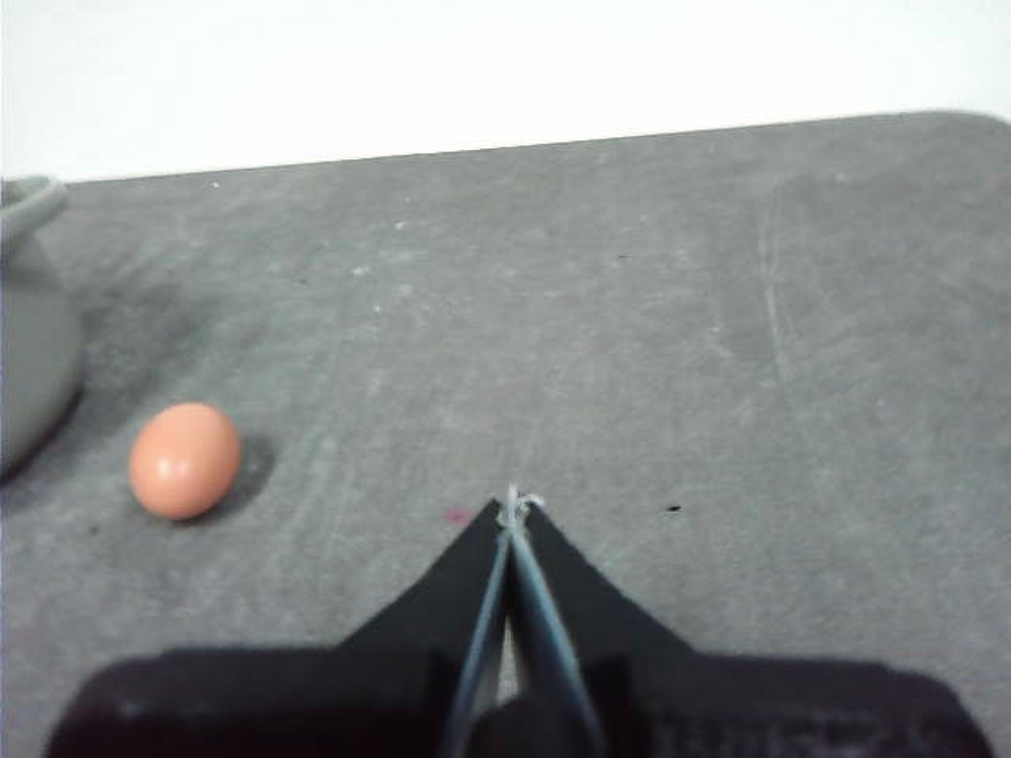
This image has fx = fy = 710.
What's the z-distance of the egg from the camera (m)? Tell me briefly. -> Relative to the camera, the egg sits at a depth of 0.29 m.
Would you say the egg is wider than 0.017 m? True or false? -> True.
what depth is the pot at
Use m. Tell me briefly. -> Along the camera's viewing axis, the pot is 0.33 m out.
